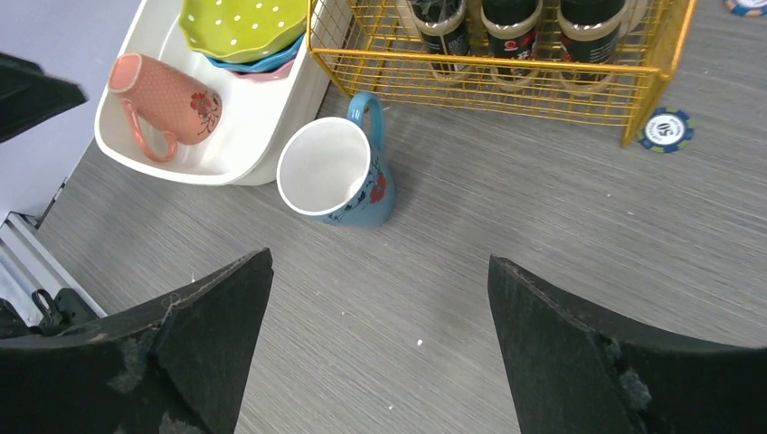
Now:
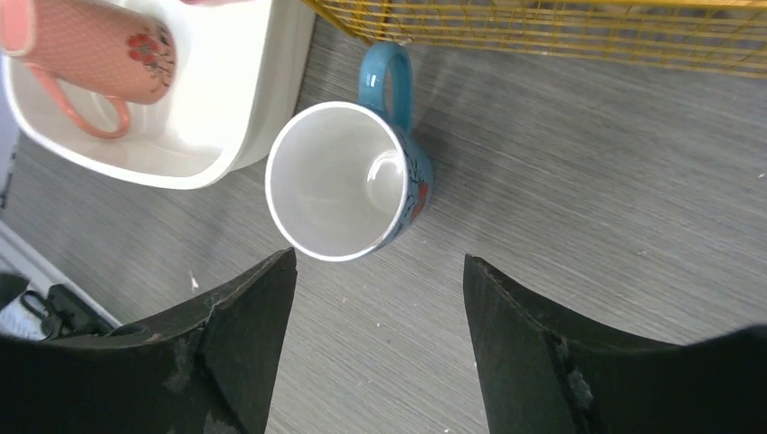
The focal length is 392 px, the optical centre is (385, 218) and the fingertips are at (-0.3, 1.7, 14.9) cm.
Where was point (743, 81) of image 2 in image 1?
[592, 138]
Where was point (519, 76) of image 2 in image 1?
[457, 132]
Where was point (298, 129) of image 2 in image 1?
[306, 135]
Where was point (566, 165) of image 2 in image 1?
[487, 188]
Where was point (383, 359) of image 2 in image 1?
[343, 343]
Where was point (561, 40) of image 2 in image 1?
[484, 104]
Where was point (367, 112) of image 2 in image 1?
[354, 127]
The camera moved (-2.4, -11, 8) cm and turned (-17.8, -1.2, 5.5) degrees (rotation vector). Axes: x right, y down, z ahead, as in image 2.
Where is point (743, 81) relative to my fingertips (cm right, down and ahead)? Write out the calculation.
In image 1: (592, 138)
Lens distortion: small
Without the rotation = (592, 138) rotated by (17.8, 1.2, -5.5) degrees = (615, -28)
Parallax in x = 615 - 743 = -128 px
Pixels from centre = 615 - 385 = 230 px
Depth = (focal length * move right - pixels from centre * move ahead) / parallax = (392 * (-2.4) - 230 * 8) / (-128) = (-940.8 - 1840) / (-128) = -2780.8 / (-128) = 21.7 cm
Right of the camera ≈ 20.0 cm
Down from the camera ≈ -7.6 cm
From the fingertips = (right, down, depth) - fingertips = (20.0, -7.6, 21.7) - (-0.3, 1.7, 14.9) = (20.3, -9.3, 6.8) cm
Would the fingertips close on that exact spot? no
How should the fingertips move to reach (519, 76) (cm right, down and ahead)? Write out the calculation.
In image 1: (457, 132)
Lens distortion: small
Without the rotation = (457, 132) rotated by (17.8, 1.2, -5.5) degrees = (460, -19)
Parallax in y = -19 - 76 = -95 px
Pixels from centre = -19 - 218 = -237 px
Depth = (focal length * move down - pixels from centre * move ahead) / parallax = (392 * (-11) - (-237) * 8) / (-95) = (-4312 - (-1896)) / (-95) = -2416 / (-95) = 25.4 cm
Right of the camera = (x - centre x) * depth / focal length = (519 - 385) * 25.4 / 392 = 8.7 cm
Down from the camera = (y - centre y) * depth / focal length = (76 - 218) * 25.4 / 392 = -9.2 cm
From the fingertips = (right, down, depth) - fingertips = (8.7, -9.2, 25.4) - (-0.3, 1.7, 14.9) = (9.0, -10.9, 10.5) cm
Would the fingertips close on that exact spot? no
